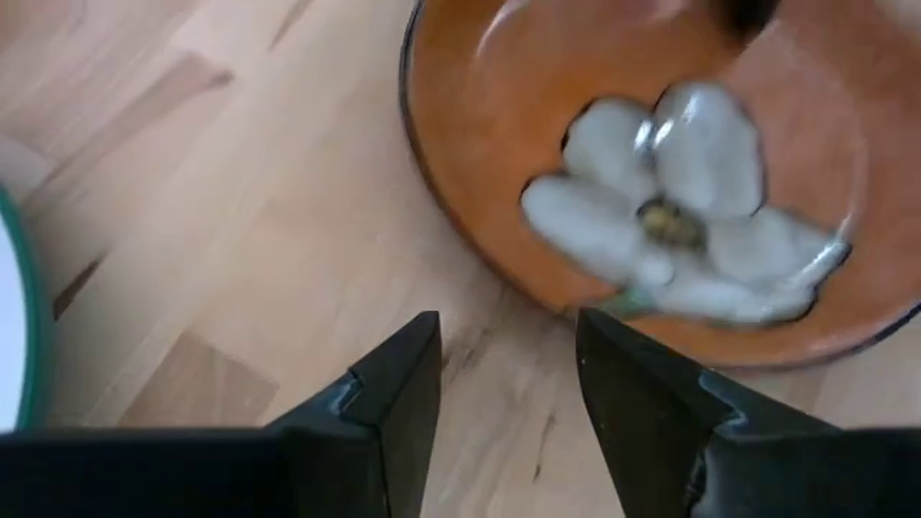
How far vertically does the plate at (513,62) sit from the gripper's forward line, in the gripper's own frame, in centimeters?
Answer: up: 6.3 centimetres
If the end effector travels 30 centimetres straight along where it's pointed, does it stop short of the plate at (513,62)?
Answer: no
